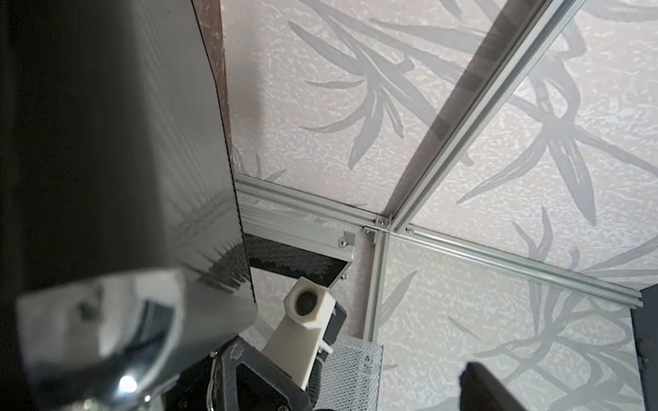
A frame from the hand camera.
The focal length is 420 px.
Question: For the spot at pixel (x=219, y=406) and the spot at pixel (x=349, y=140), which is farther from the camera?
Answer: The spot at pixel (x=349, y=140)

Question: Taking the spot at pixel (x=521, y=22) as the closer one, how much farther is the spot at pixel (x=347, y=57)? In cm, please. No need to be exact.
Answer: 10 cm

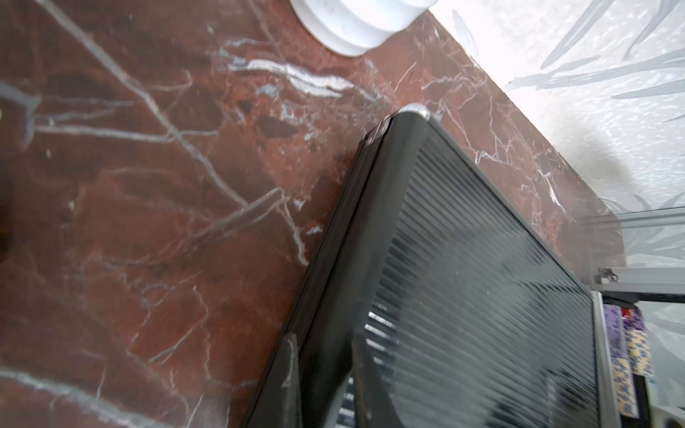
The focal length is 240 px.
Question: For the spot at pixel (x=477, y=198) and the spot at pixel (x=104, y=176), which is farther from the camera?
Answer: The spot at pixel (x=477, y=198)

